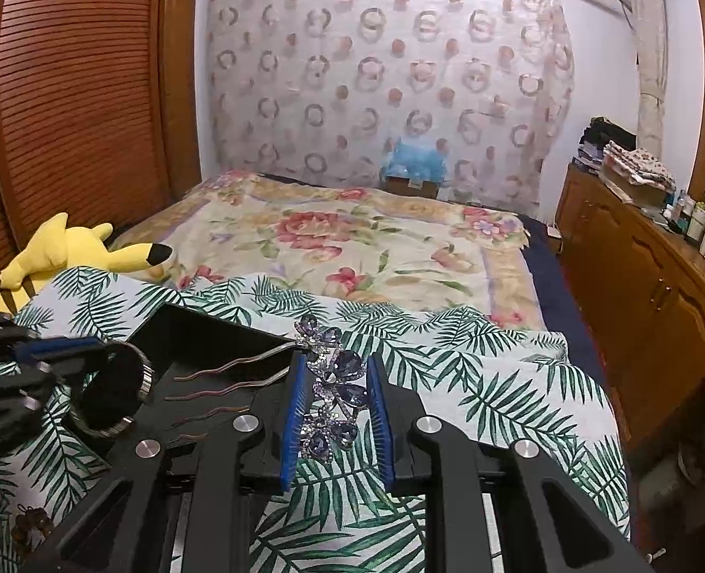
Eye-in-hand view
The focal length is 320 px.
The camera is separated from the black box at column 202, row 344 by 221 mm.
The camera is separated from the point at column 415, row 279 by 860 mm.
In camera coordinates, the point at column 392, row 389 has a depth of 98 mm.
A string stretched from the point at column 330, row 172 to the black box at column 202, row 344 would measure 1933 mm.
Of the pair the point at column 379, row 369 and the point at column 291, row 188, the one farther out is the point at column 291, row 188.
The z-distance from the camera to the point at column 263, row 87 is 1711 mm.
Measured from the camera, the point at column 330, row 172 is 1989 mm away.
